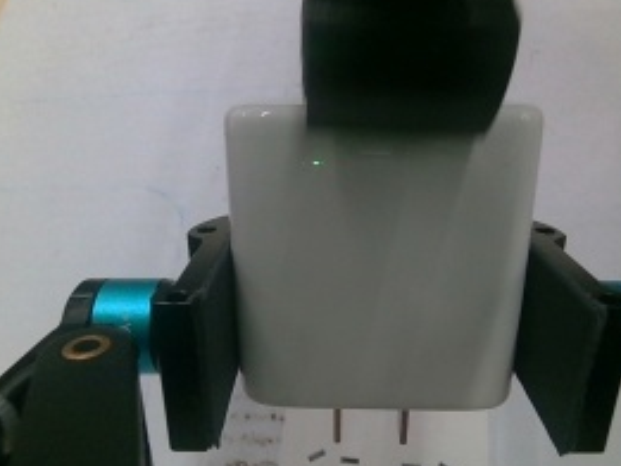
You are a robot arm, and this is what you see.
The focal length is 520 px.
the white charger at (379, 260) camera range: 8 centimetres
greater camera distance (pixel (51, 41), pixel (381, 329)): Pixel (51, 41)
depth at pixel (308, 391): 9 centimetres
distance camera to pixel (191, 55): 36 centimetres
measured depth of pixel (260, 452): 25 centimetres
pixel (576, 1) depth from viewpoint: 31 centimetres
